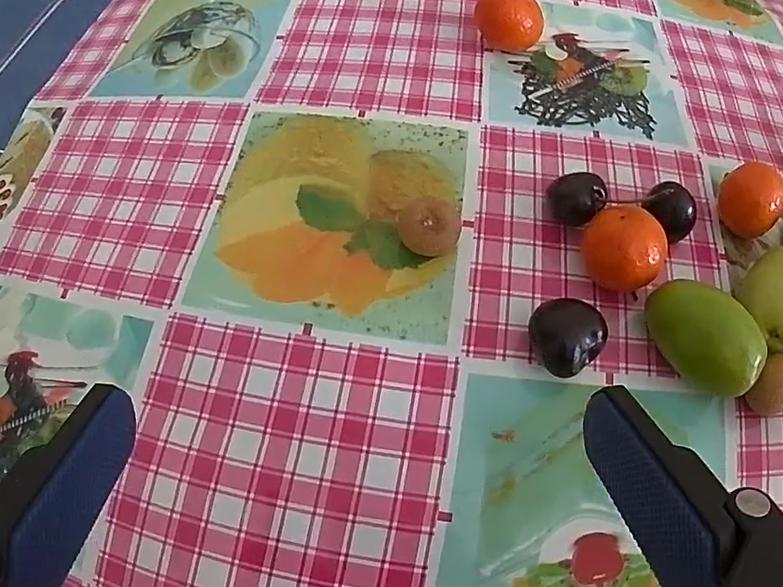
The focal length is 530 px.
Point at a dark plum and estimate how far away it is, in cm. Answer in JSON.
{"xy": [567, 332], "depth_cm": 17.9}
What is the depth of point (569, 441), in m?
0.177
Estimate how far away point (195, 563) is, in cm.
16.2
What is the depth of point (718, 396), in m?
0.176
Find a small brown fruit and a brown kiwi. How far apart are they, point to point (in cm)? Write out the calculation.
Small brown fruit: pixel (774, 390), depth ≈ 15.5 cm
Brown kiwi: pixel (428, 222), depth ≈ 20.8 cm
Offset in the image plane ≈ 15.1 cm
Depth offset = 20.8 - 15.5 = 5.3 cm
Distance = √(offset in the image plane² + depth offset²) = √(15.1² + 5.3²) = 16.0 cm
